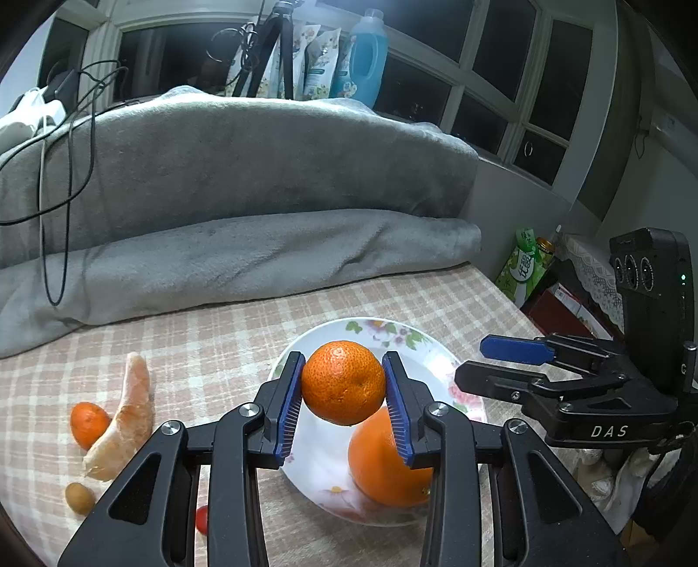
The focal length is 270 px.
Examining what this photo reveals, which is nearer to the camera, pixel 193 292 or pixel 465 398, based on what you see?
pixel 465 398

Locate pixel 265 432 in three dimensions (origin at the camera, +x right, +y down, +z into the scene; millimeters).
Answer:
(-24, 43, 71)

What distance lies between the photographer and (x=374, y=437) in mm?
135

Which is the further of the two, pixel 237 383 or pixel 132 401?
pixel 237 383

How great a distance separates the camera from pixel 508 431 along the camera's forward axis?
0.062 m

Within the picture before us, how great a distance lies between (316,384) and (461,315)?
29.3 cm

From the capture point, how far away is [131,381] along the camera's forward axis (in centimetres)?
14.1

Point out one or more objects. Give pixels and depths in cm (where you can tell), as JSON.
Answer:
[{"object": "white flowered plate", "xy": [418, 344], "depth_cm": 24.2}, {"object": "large orange", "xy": [384, 462], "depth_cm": 12.1}, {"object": "small brown fruit", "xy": [79, 497]}, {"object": "small tangerine", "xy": [89, 424]}, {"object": "peeled pale-orange segment", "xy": [124, 423]}, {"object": "folded grey blanket", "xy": [240, 261], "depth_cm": 25.5}]

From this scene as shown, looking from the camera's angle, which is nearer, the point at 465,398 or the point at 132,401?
the point at 132,401

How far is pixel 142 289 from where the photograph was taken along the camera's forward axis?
0.201 m

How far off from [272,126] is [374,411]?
0.256 m

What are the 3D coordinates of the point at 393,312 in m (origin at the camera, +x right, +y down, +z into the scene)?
(0.058, 0.026, 0.315)

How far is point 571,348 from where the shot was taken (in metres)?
0.137

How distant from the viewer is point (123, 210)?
0.191 meters

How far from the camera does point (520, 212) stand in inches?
22.32

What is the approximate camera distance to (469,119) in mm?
1221

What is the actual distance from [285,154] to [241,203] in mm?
71

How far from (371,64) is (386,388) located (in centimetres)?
65.9
